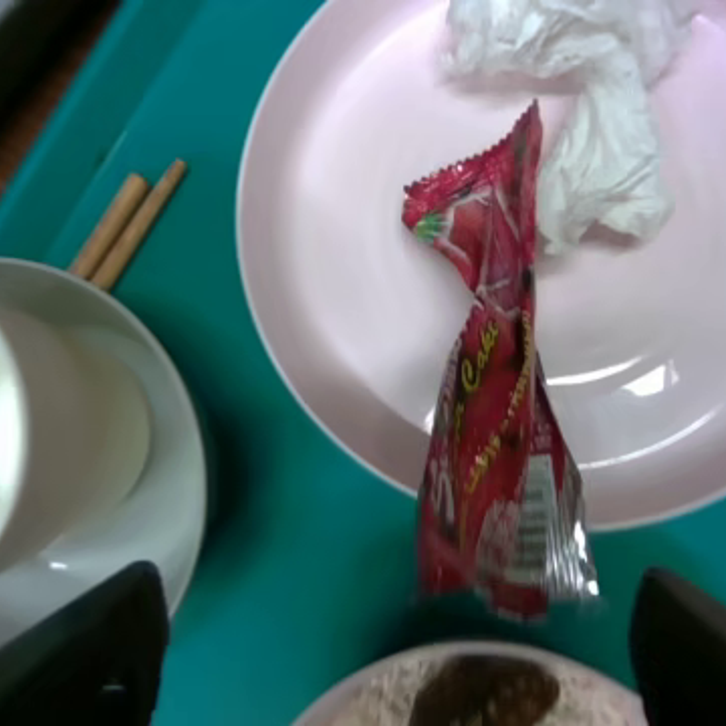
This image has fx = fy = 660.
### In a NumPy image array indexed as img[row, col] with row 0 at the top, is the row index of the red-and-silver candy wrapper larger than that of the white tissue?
yes

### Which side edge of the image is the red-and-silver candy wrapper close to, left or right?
right

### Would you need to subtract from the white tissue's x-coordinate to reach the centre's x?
yes

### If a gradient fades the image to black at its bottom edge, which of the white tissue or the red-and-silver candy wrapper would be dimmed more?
the red-and-silver candy wrapper

